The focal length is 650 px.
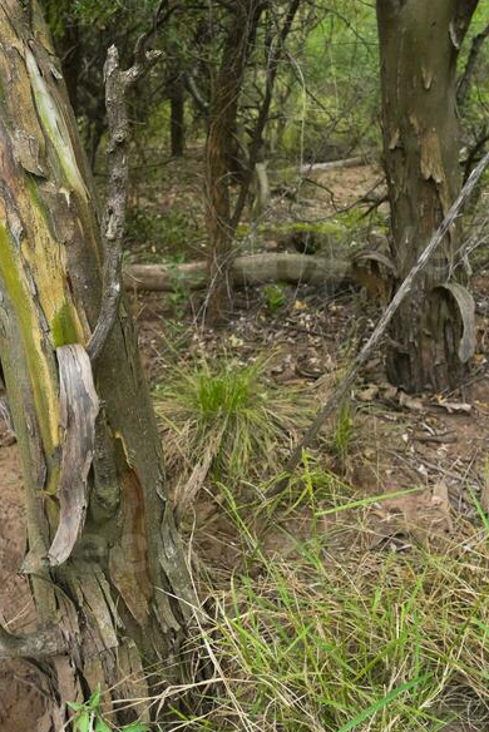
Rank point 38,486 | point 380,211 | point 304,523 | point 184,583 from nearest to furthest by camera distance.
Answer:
1. point 38,486
2. point 184,583
3. point 304,523
4. point 380,211

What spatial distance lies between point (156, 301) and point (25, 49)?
2.93 meters

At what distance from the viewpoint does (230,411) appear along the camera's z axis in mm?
2771

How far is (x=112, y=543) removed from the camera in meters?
1.67

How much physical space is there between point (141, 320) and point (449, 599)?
247 centimetres

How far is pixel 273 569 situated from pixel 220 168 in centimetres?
224

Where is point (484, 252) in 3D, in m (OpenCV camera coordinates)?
(1.38, -0.67, 3.82)

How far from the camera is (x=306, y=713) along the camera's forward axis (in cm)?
190

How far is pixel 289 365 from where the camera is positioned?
138 inches

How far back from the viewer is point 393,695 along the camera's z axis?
1.77 meters

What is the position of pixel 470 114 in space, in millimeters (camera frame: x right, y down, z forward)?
(1502, -1679, 4258)

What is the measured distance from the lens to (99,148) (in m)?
5.81

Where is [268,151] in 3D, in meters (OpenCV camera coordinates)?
(0.17, -1.50, 4.38)

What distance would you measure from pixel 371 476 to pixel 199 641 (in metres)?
1.01

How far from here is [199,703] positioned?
200 cm

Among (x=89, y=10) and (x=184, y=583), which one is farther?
(x=89, y=10)

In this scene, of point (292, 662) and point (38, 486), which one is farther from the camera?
point (292, 662)

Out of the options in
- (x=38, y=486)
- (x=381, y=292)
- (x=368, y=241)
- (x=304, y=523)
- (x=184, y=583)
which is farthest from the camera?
(x=368, y=241)

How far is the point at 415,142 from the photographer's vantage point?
8.91 feet

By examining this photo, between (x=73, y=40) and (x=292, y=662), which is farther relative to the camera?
(x=73, y=40)

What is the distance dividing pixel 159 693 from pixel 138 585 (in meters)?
0.37

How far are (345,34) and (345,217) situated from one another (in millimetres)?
1418

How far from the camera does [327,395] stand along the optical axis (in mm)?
3088
